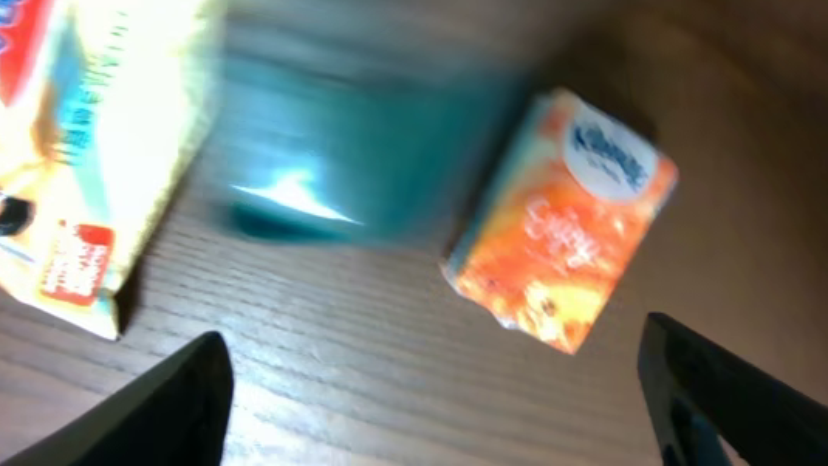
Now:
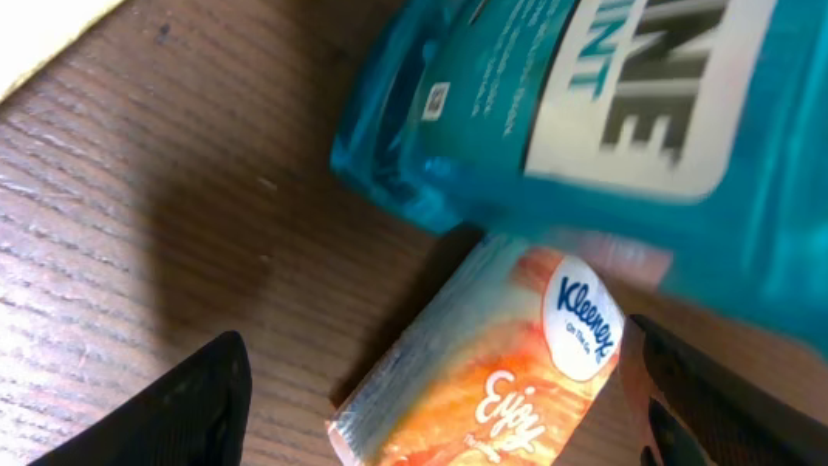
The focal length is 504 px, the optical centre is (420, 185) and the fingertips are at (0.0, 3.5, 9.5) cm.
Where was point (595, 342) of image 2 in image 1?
[624, 175]
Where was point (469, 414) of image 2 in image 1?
[521, 233]
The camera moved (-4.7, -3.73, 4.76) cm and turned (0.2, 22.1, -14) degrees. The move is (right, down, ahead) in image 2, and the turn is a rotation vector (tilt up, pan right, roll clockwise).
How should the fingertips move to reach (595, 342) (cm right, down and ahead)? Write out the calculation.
Match in image 1: (624, 175)
Lens distortion: small
Without the rotation = (624, 175) rotated by (-0.2, -22.1, 14) degrees = (418, 201)
Shift in x = 418 - 595 = -177 px
Pixels from centre = 418 - 420 = -2 px
Depth = (focal length · move right - pixels from centre · move ahead) / shift = (504 · (-4.7) - (-2) · 4.76) / (-177) = (-2368.8 - (-9.52)) / (-177) = -2359.28 / (-177) = 13.3 cm
Right of the camera = (x - centre x) · depth / focal length = (595 - 420) · 13.3 / 504 = 4.6 cm
Down from the camera = (y - centre y) · depth / focal length = (342 - 185) · 13.3 / 504 = 4.1 cm
From the fingertips = (right, down, depth) - fingertips = (4.6, 4.1, 13.3) - (0.0, 3.5, 9.5) = (4.6, 0.6, 3.8) cm
Is that point where the fingertips would close? no
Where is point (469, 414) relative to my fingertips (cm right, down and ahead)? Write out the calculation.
Match in image 1: (521, 233)
Lens distortion: small
Without the rotation = (521, 233) rotated by (-0.2, -22.1, 14) degrees = (311, 234)
Shift in y = 234 - 414 = -180 px
Pixels from centre = 234 - 185 = 49 px
Depth = (focal length · move down - pixels from centre · move ahead) / shift = (504 · (-3.73) - 49 · 4.76) / (-180) = (-1879.92 - 233.24) / (-180) = -2113.16 / (-180) = 11.7 cm
Right of the camera = (x - centre x) · depth / focal length = (469 - 420) · 11.7 / 504 = 1.1 cm
Down from the camera = (y - centre y) · depth / focal length = (414 - 185) · 11.7 / 504 = 5.3 cm
From the fingertips = (right, down, depth) - fingertips = (1.1, 5.3, 11.7) - (0.0, 3.5, 9.5) = (1.1, 1.8, 2.2) cm
Is that point where the fingertips would close? no
